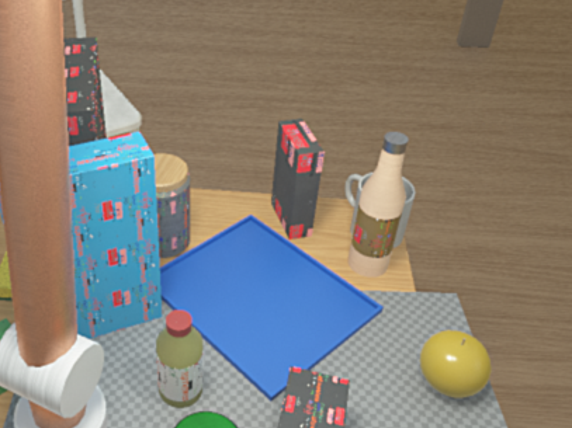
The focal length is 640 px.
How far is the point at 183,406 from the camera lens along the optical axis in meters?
0.79

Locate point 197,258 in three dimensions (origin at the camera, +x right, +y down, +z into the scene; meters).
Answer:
(-0.138, 0.070, 0.983)

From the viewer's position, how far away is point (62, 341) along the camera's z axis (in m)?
0.62

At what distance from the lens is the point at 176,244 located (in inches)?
38.08

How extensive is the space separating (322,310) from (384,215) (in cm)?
16.0

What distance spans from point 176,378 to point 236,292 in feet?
0.70

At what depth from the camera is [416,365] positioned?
88.1 cm

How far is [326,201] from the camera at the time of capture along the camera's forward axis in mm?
1128

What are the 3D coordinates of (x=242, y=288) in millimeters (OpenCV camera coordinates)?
(-66, 110, 947)

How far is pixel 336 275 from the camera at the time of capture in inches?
38.43

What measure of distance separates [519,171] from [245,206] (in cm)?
162.4

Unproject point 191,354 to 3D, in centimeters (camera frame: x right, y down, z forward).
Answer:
(-10.9, 16.2, 73.3)

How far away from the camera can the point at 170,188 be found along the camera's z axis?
35.32 inches

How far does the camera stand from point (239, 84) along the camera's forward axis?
279.9 centimetres

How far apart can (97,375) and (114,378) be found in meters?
0.12

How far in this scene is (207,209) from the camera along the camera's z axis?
3.547ft
